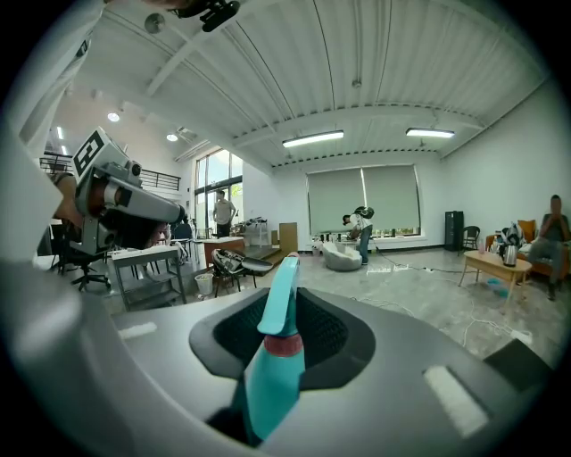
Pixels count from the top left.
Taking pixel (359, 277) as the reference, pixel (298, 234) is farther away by 234 centimeters.
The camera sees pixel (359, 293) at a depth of 164 centimeters.
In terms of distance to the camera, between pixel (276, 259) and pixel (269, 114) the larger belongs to pixel (276, 259).
